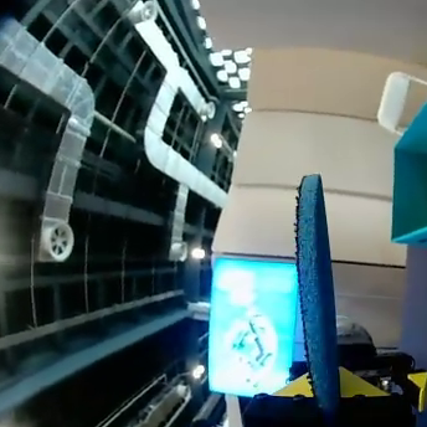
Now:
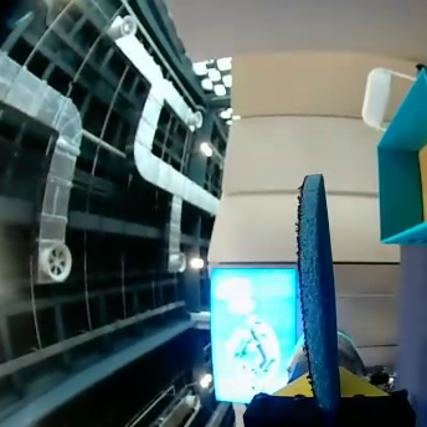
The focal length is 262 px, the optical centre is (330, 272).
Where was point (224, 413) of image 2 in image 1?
[214, 404]
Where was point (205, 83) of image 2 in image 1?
[220, 75]
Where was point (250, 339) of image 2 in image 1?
[248, 331]
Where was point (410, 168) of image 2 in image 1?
[424, 171]
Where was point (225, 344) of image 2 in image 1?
[223, 335]
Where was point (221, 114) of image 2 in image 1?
[234, 107]
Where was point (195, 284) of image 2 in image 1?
[195, 274]
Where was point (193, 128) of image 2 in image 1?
[204, 118]
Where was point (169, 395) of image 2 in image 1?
[160, 383]
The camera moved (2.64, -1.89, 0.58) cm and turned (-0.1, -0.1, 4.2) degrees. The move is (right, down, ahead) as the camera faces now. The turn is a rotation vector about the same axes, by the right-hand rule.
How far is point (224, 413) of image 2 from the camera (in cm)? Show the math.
Same point in image 1: (214, 404)
Lens distortion: too large to triangulate
Depth ≈ 537.3 cm
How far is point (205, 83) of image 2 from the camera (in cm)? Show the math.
Same point in image 1: (220, 75)
Lens distortion: too large to triangulate
Depth ≈ 391.2 cm
